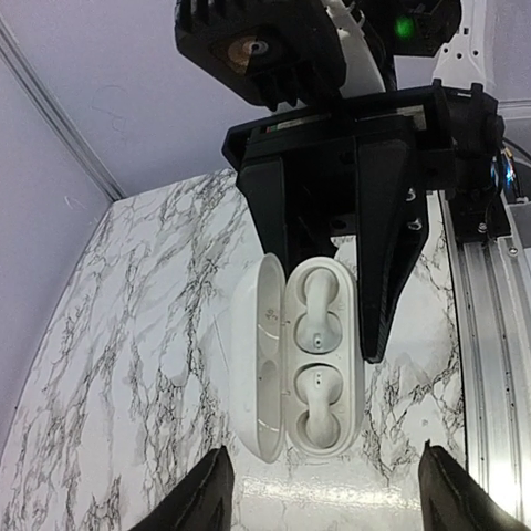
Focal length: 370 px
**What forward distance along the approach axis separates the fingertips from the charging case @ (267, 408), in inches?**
Around 0.6 inches

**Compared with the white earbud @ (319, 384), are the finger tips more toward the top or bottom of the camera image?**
Bottom

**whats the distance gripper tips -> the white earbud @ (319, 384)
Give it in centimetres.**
Around 2.6 centimetres

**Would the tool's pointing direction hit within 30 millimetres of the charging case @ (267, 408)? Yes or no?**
Yes

